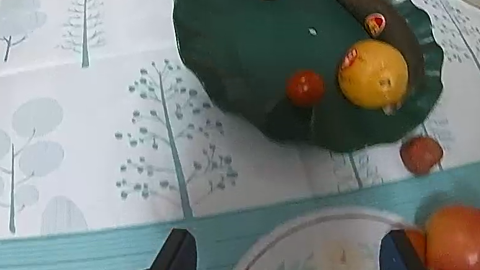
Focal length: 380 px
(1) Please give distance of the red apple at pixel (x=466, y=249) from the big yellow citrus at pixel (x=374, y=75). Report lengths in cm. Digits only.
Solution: 13.7
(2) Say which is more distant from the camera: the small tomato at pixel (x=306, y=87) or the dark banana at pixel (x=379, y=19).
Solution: dark banana
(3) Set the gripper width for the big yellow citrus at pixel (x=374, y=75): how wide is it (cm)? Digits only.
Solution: 5.6
